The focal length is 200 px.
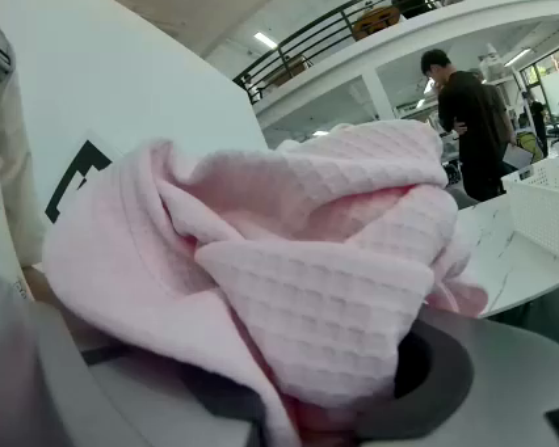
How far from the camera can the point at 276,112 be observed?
11.119 feet

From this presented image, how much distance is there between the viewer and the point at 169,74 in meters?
0.952

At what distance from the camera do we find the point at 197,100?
110.9 centimetres

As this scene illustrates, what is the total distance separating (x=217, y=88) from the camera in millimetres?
1253

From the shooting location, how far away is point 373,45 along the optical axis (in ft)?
6.522

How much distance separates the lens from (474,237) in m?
0.549

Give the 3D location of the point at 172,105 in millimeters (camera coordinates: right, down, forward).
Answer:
(-629, -628, 969)

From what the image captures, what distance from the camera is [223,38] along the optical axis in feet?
12.234

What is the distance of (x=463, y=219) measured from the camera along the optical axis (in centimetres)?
72.9

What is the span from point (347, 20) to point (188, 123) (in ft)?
10.946

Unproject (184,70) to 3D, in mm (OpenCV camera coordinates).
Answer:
(-663, -937, 1032)

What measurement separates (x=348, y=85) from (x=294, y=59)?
1249mm

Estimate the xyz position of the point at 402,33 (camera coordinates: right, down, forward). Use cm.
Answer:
(161.1, -273.5, 168.1)

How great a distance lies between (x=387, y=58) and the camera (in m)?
2.011

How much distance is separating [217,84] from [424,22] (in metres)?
3.028
